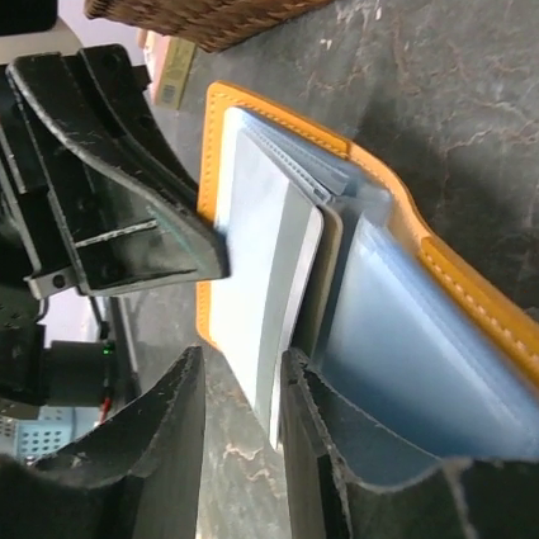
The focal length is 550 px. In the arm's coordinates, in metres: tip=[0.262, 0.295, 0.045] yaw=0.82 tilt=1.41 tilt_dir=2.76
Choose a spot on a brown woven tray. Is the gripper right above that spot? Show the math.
Brown woven tray: at (214, 17)
Going straight down, the gripper lands at: (362, 365)
Gap right in the image ≈ -0.060 m
Gap up in the image ≈ 0.170 m
Image right, in the arm's axes = (cos(yaw), sin(yaw)) = (cos(0.82), sin(0.82)) = (0.682, 0.731)
Image up, in the arm's axes = (-sin(yaw), cos(yaw)) = (-0.731, 0.682)
Move = gap right × image right + gap up × image up = -0.060 × (0.682, 0.731) + 0.170 × (-0.731, 0.682) = (-0.165, 0.072) m
Goal = tip + move = (0.262, 0.295) + (-0.165, 0.072) = (0.097, 0.367) m
Length of the move = √((-0.165)² + 0.072²) = 0.180 m
Lined up (within 0.02 m)? 0.180 ≥ 0.02, so no
